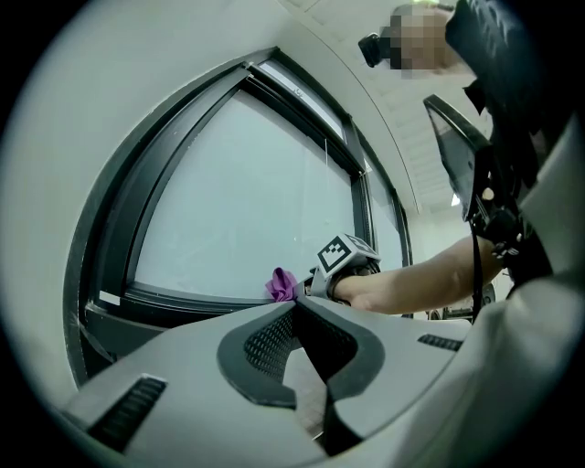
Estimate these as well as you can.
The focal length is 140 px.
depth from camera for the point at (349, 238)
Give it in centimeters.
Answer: It's about 22.2 cm away.
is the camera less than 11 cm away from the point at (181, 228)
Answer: No
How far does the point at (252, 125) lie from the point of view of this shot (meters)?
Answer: I'd say 0.402 m.
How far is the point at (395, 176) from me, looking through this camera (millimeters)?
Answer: It's about 1615 mm away.
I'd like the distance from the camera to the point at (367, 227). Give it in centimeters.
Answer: Estimated at 67.5 cm.
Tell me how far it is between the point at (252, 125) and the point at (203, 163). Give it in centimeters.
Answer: About 25.0 cm apart.
